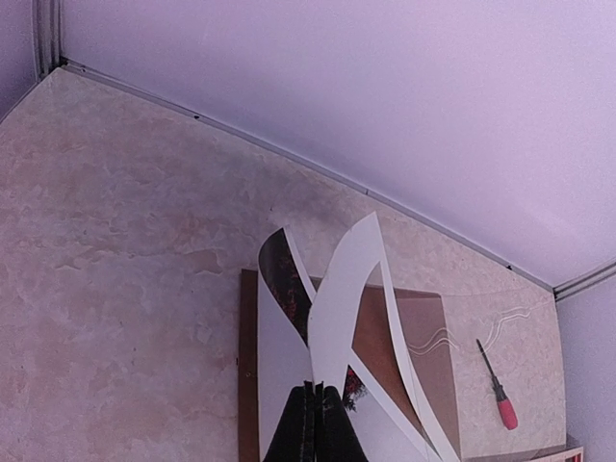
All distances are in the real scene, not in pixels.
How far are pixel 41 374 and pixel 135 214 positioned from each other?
0.197m

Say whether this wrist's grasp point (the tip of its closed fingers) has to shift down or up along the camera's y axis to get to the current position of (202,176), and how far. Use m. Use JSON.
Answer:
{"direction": "up", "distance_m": 0.118}

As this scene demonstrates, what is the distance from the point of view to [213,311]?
1.086 feet

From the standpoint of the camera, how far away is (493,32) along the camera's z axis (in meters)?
0.297

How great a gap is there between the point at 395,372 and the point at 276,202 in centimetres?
26.0

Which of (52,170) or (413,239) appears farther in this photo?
(413,239)

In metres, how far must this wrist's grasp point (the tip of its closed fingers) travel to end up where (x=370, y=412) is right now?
0.299

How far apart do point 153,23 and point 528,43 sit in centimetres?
45.6

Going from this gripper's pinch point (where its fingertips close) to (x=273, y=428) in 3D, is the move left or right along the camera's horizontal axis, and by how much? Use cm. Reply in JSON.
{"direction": "left", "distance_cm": 3.6}

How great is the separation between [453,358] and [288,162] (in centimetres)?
37.2

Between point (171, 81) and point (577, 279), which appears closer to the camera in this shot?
point (171, 81)

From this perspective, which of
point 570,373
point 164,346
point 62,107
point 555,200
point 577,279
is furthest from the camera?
point 577,279

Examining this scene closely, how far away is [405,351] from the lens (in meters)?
0.410

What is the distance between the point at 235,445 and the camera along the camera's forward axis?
275mm

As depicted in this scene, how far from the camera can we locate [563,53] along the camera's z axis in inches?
11.28

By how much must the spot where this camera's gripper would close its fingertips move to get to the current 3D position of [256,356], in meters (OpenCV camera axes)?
(-0.055, 0.076, 0.234)

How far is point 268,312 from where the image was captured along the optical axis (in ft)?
1.141

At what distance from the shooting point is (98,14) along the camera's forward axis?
328 millimetres

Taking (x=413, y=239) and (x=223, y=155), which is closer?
(x=223, y=155)

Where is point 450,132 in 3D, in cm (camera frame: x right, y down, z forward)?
(19.3, -13.5, 42.3)

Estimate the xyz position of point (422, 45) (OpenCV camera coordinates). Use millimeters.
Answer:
(128, -211, 333)

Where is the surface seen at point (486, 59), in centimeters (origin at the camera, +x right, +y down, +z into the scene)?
(20.8, -20.2, 32.6)

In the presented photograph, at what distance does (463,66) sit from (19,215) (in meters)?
0.529

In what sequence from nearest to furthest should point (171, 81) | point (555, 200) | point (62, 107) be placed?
point (62, 107) → point (171, 81) → point (555, 200)

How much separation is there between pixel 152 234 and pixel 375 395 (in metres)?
0.307

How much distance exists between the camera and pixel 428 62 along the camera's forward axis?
349 millimetres

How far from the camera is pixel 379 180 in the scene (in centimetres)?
52.2
